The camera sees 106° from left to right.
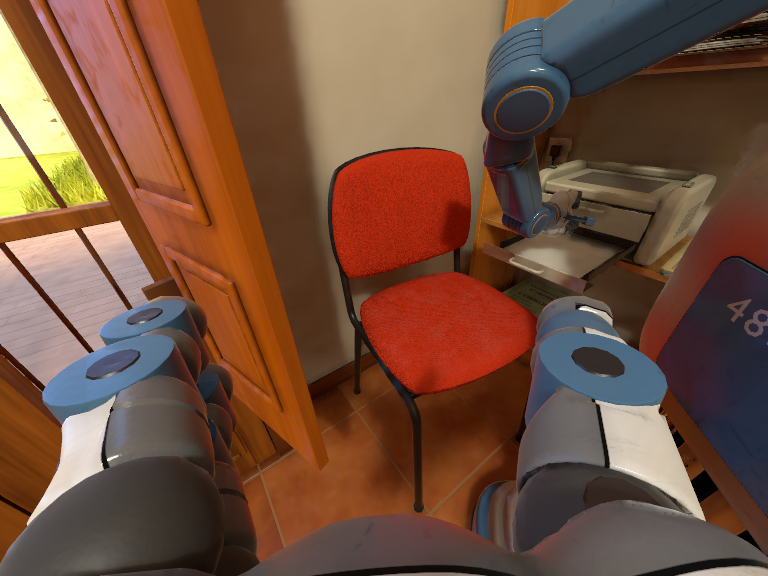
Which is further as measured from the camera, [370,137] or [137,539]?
[370,137]

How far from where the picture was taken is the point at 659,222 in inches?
27.02

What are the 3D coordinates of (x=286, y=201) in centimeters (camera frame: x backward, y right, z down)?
(-72.1, -24.3, -21.6)

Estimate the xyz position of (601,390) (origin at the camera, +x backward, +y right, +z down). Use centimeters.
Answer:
(-6.5, 4.9, 2.3)

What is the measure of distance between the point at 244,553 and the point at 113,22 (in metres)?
0.324

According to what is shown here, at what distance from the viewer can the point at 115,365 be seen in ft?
0.209

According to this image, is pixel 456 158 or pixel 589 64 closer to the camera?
pixel 589 64

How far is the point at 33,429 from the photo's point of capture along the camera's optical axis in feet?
1.664

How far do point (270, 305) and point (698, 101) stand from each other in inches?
47.56

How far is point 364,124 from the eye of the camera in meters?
0.753

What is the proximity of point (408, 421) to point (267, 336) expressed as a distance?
811mm

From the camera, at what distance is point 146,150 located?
0.274 m

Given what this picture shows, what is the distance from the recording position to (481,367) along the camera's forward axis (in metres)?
0.601

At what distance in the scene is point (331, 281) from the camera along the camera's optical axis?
90.8 cm

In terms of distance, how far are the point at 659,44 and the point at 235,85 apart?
64.7 cm

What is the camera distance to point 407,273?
1.101 meters

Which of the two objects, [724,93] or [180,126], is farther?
[724,93]

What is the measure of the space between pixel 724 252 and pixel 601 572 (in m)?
0.314

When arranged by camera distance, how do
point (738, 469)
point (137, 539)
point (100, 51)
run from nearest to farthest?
1. point (137, 539)
2. point (738, 469)
3. point (100, 51)

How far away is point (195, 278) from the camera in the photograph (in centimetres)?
37.4

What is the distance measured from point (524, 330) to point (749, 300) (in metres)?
0.490

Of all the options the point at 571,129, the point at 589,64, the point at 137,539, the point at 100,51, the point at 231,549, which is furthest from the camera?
the point at 571,129

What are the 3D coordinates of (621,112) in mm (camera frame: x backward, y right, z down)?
(-920, 756, -559)
